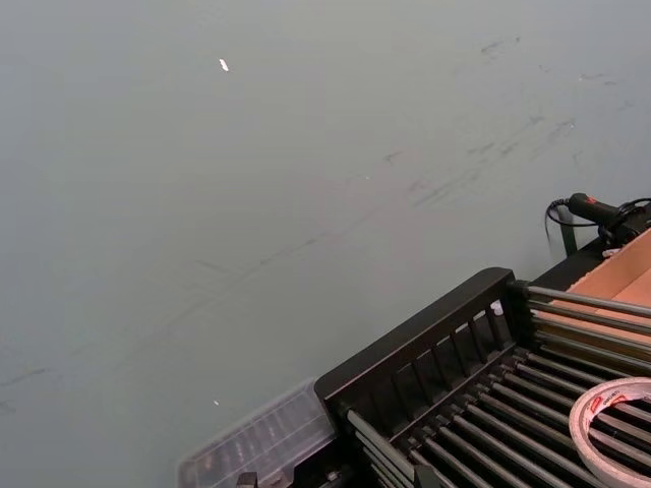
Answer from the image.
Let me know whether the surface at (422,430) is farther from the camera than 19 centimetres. Yes.
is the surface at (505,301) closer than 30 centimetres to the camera No.
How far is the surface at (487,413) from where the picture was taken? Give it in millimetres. The surface at (487,413) sits about 379 millimetres away.
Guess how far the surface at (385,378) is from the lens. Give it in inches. 15.4 inches.
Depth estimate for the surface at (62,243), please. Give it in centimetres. I'd say 37.8 centimetres.
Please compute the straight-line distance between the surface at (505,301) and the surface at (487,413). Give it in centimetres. I get 11.5 centimetres.
